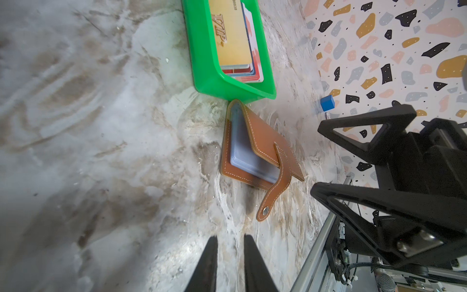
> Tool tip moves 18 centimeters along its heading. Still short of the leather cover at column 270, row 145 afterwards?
Nope
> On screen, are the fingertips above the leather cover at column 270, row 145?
Nope.
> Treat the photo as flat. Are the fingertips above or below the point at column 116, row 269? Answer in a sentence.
In the photo, the fingertips are above the point at column 116, row 269.
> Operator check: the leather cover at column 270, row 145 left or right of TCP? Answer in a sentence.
The side of the gripper that the leather cover at column 270, row 145 is on is the right.
